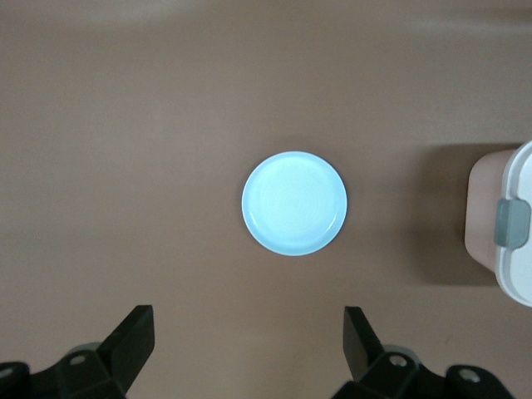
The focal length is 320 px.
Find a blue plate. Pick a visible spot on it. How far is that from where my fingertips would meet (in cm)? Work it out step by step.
Where the fingertips would meet: at (248, 324), depth ~ 16.4 cm
Blue plate: at (295, 204), depth ~ 58.5 cm
Ahead = object depth - fingertip depth = 58.5 - 16.4 = 42.1 cm
Right of the fingertips ~ 5.9 cm
Down from the fingertips ~ -6.0 cm
Straight-line distance = sqrt(ahead**2 + right**2 + down**2) = sqrt(42.1**2 + 5.9**2 + (-6.0)**2) = 42.9 cm
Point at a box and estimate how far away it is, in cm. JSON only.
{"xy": [519, 250], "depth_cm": 42.6}
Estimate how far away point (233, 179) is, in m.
0.590
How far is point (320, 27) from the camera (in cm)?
54.8
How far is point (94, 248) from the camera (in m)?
0.622
